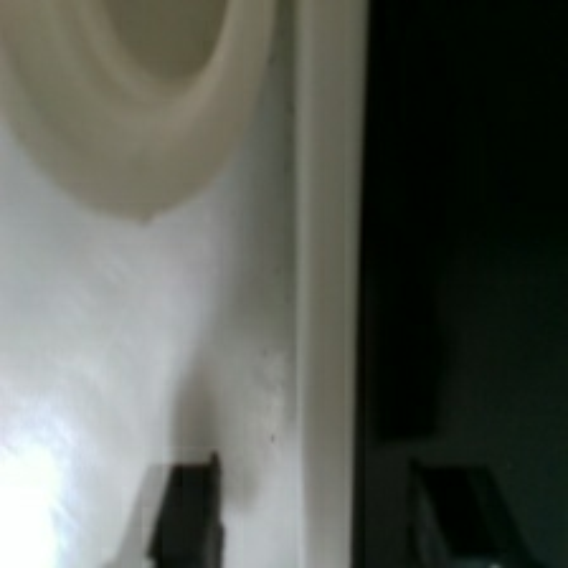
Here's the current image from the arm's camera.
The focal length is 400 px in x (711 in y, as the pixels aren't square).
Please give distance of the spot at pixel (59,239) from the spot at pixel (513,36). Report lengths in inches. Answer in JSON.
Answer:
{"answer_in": 3.9}
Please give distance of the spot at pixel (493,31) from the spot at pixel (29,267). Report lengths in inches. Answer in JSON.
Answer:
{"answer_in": 4.1}
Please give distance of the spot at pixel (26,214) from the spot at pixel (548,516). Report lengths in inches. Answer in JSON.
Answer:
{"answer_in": 5.4}
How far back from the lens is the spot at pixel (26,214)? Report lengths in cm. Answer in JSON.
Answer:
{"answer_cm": 8.5}
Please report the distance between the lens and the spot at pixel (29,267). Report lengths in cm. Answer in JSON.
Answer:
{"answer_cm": 8.8}
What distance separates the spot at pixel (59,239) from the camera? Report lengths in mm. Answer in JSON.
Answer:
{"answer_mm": 87}
